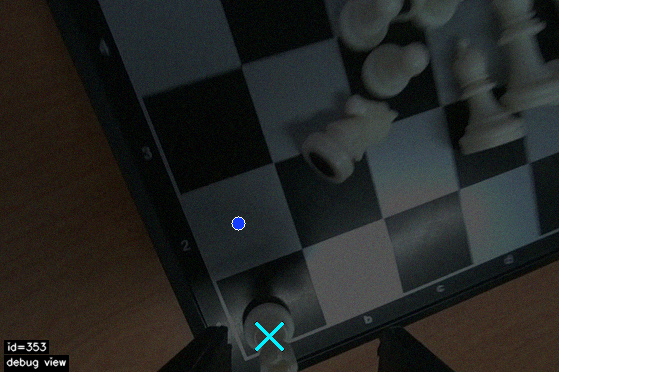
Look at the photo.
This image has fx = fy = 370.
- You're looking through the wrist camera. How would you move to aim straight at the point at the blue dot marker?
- 0.9 in to the left, 0.7 in up
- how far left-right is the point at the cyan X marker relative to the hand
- 0.5 in to the left
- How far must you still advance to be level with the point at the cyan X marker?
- About 0.9 in
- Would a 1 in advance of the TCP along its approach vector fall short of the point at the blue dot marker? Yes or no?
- Yes
